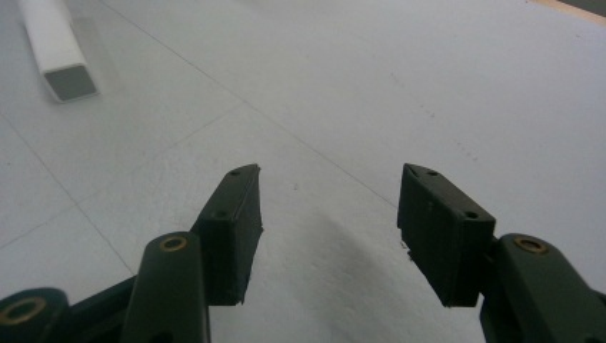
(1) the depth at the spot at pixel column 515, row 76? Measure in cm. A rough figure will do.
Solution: 22 centimeters
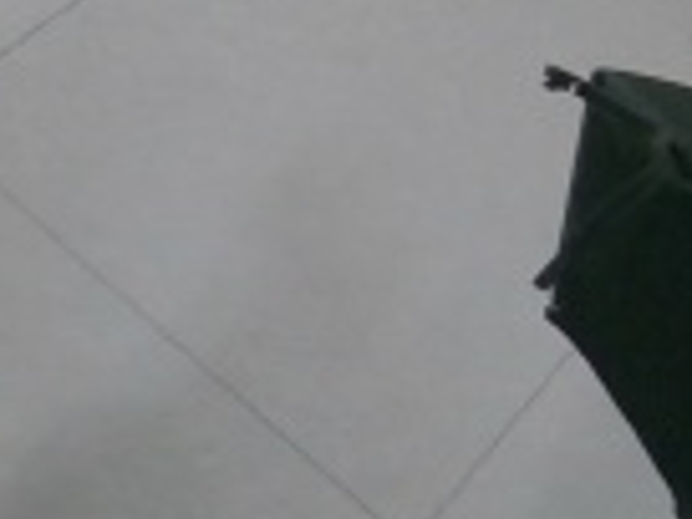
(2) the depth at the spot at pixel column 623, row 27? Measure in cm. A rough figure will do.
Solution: 19 centimeters
